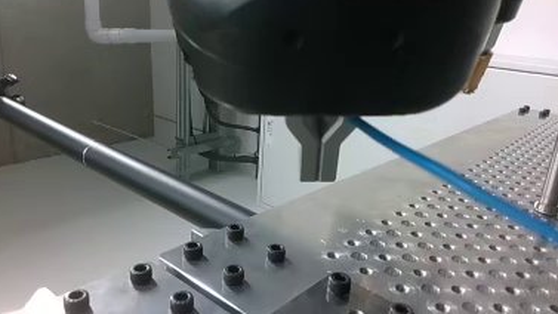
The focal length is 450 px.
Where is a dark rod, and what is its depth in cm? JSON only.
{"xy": [193, 203], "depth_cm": 36.3}
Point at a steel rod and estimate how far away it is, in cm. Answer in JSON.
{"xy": [546, 206], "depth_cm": 31.9}
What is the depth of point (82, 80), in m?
2.35
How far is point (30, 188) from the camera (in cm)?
200.2
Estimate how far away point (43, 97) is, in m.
2.22
